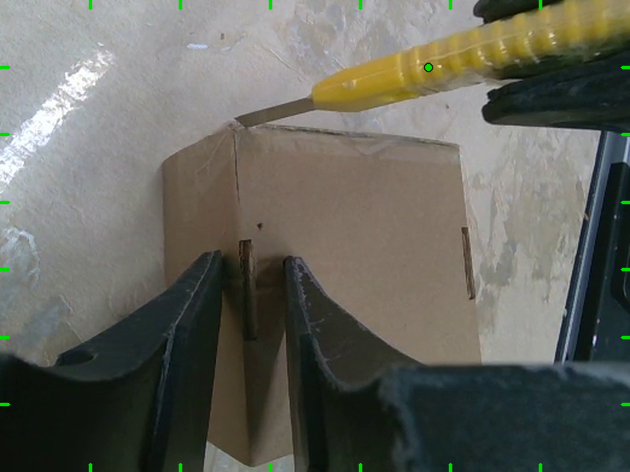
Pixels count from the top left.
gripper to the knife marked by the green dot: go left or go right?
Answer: Right, I think.
